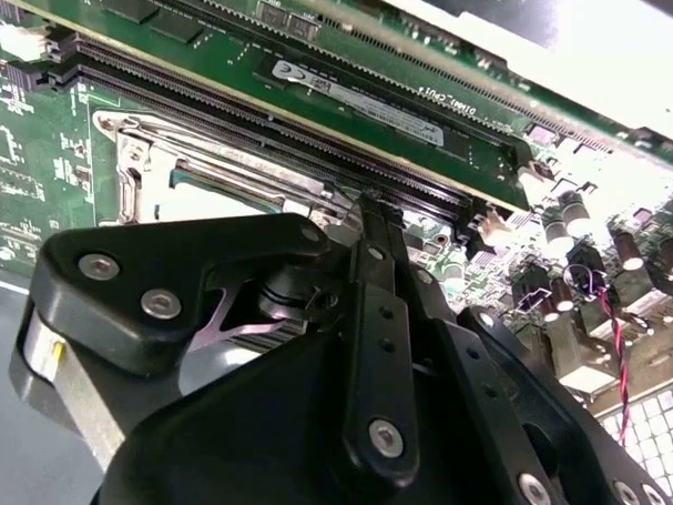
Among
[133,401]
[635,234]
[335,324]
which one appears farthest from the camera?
[635,234]

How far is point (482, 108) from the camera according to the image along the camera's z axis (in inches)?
5.00

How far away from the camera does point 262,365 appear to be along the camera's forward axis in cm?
7.4

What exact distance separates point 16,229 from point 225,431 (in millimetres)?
196

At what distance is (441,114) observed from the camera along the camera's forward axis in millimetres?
126

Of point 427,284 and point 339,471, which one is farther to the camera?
point 427,284

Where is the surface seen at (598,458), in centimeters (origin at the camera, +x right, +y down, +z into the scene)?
(4.9, 3.8, 8.1)

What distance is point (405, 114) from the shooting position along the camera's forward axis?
118 millimetres

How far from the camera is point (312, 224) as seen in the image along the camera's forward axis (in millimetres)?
120

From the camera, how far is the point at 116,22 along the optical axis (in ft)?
0.328

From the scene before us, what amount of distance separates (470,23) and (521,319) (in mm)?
166

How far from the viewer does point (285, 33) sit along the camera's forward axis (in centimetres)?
12.1

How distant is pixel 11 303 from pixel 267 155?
0.167 m

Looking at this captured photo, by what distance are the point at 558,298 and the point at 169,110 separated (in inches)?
6.02

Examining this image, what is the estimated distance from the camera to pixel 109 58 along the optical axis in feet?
0.423

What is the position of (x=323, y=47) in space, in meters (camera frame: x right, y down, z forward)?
(-0.004, -0.057, 0.122)

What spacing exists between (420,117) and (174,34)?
6.6 cm

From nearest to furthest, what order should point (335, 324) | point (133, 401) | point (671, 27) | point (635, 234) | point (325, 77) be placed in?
1. point (671, 27)
2. point (133, 401)
3. point (335, 324)
4. point (325, 77)
5. point (635, 234)

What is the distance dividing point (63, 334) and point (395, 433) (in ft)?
0.180

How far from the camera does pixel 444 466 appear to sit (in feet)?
0.231

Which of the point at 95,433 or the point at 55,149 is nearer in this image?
the point at 95,433

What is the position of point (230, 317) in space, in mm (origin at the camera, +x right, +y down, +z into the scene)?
(-25, 15, 105)

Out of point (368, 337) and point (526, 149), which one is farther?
point (526, 149)
